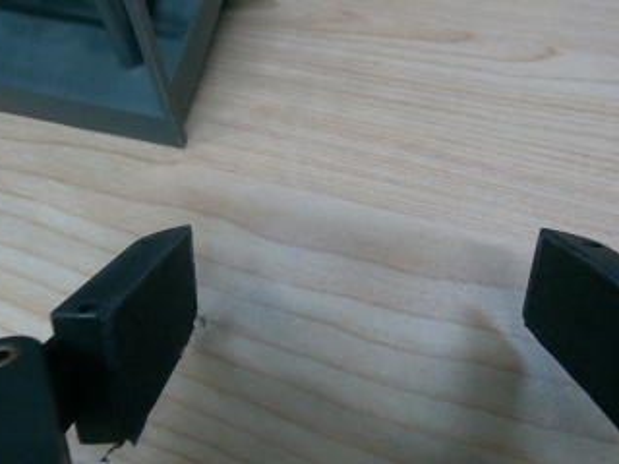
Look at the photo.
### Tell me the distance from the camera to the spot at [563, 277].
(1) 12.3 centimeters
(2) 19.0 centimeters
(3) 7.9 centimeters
3

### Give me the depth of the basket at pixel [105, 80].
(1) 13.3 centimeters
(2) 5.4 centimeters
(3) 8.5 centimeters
1

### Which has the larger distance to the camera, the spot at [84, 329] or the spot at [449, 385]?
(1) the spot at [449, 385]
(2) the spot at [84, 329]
1

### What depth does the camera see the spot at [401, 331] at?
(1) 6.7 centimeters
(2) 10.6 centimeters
2

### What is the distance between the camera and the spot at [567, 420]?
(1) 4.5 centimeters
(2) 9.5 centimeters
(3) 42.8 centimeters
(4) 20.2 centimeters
2

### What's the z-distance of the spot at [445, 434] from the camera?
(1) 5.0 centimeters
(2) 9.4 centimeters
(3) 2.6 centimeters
2

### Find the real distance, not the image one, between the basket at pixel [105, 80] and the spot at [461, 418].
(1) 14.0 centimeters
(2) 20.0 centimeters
1

